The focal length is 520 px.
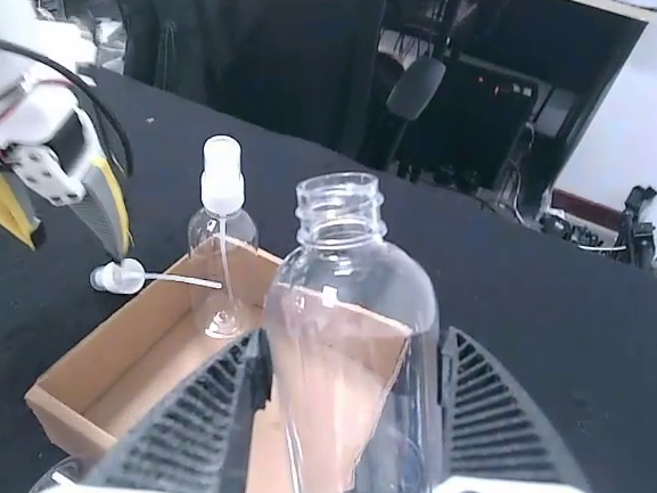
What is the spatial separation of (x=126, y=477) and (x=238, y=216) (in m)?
0.22

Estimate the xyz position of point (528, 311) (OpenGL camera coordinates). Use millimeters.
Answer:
(151, -49, -388)

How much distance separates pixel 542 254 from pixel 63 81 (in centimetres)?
36.9

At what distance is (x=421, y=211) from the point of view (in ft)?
1.48

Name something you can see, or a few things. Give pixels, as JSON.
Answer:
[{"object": "uncapped clear bottle", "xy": [351, 383]}]

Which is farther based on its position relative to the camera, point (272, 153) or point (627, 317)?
point (272, 153)

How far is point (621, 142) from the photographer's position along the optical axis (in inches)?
60.58

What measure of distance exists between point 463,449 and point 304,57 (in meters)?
0.72

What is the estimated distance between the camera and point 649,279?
1.419ft

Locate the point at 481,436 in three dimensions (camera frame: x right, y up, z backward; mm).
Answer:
(27, -34, -92)

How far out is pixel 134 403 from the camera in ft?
0.99

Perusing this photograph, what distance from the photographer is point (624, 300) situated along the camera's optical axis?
41.1 cm

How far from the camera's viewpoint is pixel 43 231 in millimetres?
331

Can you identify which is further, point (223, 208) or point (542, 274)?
point (542, 274)

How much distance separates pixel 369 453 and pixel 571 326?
313mm

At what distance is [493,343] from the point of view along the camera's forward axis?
0.36 metres

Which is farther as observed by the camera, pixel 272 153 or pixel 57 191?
pixel 272 153

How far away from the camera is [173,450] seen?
9.0 centimetres
